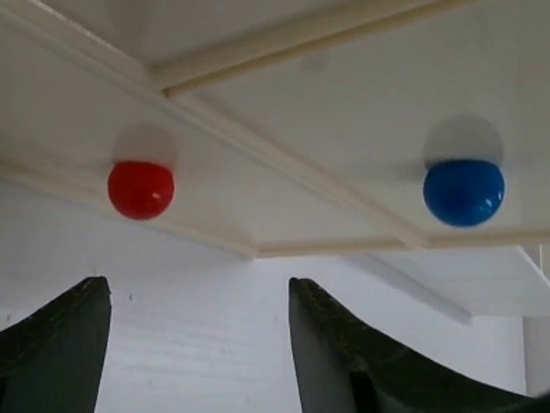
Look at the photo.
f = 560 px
The true width of the blue round knob @ 462,190 is 2 cm.
For the blue round knob @ 462,190 versus the red round knob @ 142,187, closer to the camera is the blue round knob.
